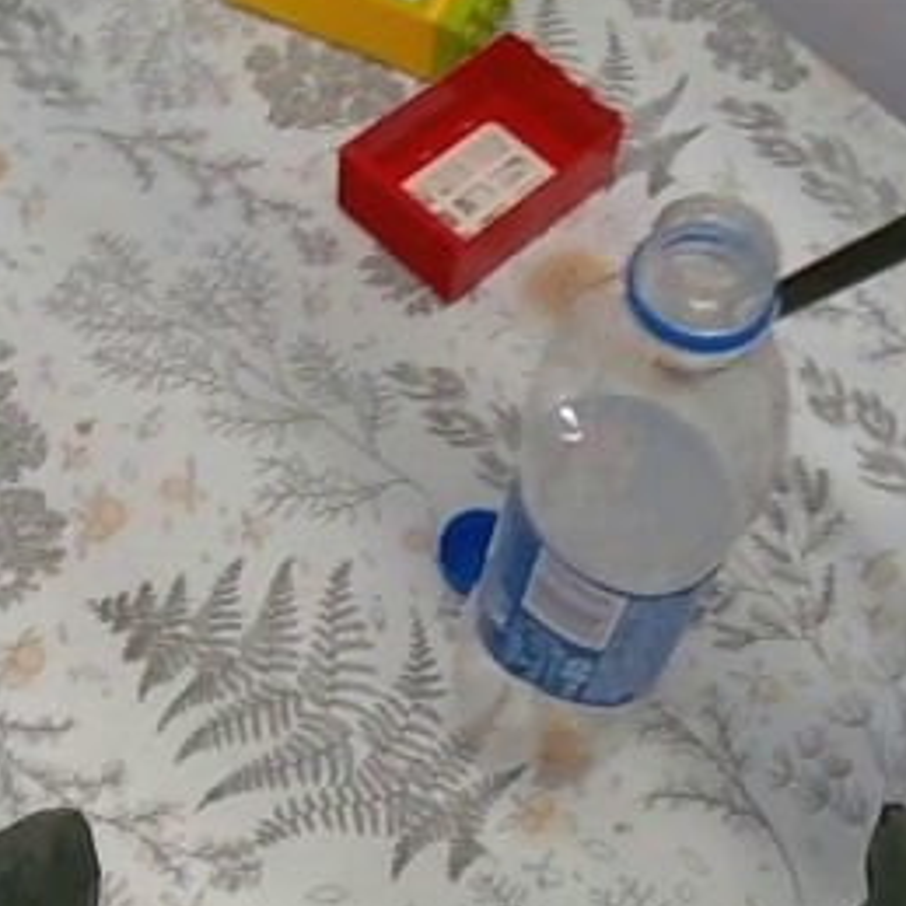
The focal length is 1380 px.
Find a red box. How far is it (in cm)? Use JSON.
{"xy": [505, 141], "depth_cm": 56.6}
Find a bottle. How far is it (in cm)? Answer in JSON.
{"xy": [652, 446], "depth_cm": 30.0}
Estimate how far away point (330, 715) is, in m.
0.46
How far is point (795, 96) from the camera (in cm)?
59.9
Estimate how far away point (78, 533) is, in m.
0.48
